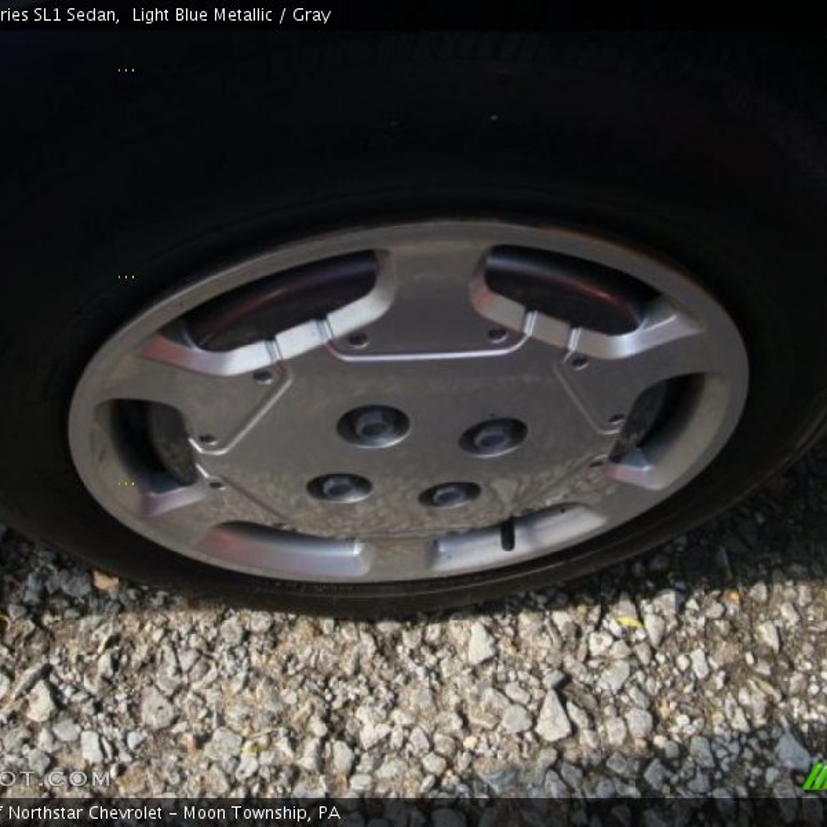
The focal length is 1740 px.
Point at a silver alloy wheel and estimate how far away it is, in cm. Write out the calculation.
Position in the image: (411, 408)
Edges: (75, 452), (742, 370)
Apparent span = sqrt((742 - 75)^2 + (452 - 370)^2) = 672 px
Actual span ≈ 42.0 cm
Distance from the camera = focal length * actual span / apparent span = 1740 * 42.0 / 672 = 108.8 cm
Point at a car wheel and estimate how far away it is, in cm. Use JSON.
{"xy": [418, 319], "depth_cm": 101.3}
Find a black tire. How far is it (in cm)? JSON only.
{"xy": [397, 152], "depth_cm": 93.7}
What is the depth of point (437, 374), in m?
1.050
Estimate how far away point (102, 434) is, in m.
1.088
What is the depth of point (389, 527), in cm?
119.4
